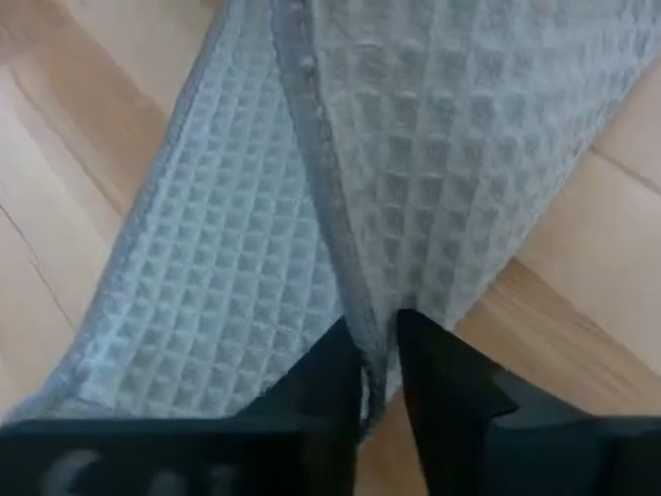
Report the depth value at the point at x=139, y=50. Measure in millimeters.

183 mm

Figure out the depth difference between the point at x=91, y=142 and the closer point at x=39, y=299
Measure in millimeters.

25 mm

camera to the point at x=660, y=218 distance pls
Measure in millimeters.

122 mm

